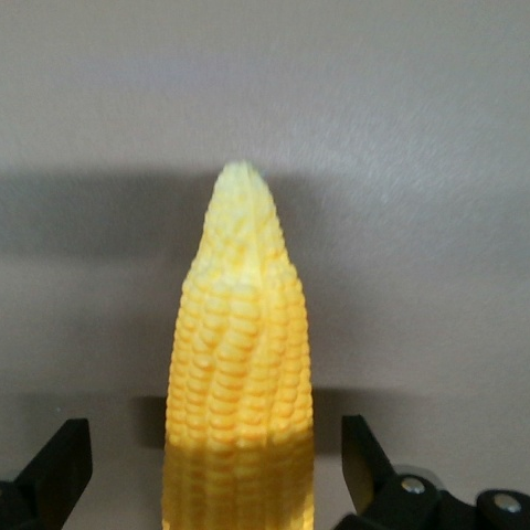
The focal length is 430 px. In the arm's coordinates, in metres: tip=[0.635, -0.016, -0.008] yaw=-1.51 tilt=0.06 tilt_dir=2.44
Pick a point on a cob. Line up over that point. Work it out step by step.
Cob: pixel (240, 363)
Where the gripper would land: (217, 422)
Offset right in the picture ≈ 0.011 m
Offset up in the picture ≈ 0.039 m
Picture right, in the arm's axes = (cos(yaw), sin(yaw)) = (cos(-1.51), sin(-1.51)) = (0.061, -0.998)
Picture up, in the arm's axes = (-sin(yaw), cos(yaw)) = (0.998, 0.061)
Move = offset right × picture right + offset up × picture up = 0.011 × (0.061, -0.998) + 0.039 × (0.998, 0.061) = (0.040, -0.009) m
New position = tip + move = (0.635, -0.016) + (0.040, -0.009) = (0.675, -0.025) m
Distance to move = √(0.040² + (-0.009)²) = 0.041 m
Lined up already (within 0.02 m)? 0.041 ≥ 0.02, so no
